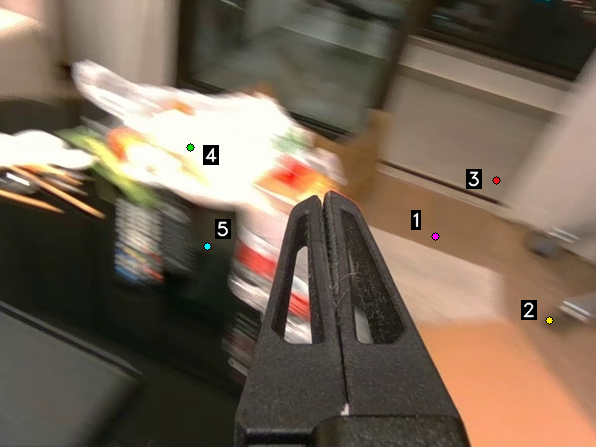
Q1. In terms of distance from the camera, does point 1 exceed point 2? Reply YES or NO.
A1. YES

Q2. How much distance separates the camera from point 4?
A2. approximately 0.71 m

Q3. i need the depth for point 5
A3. approximately 0.65 m

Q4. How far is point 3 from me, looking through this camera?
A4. approximately 2.03 m

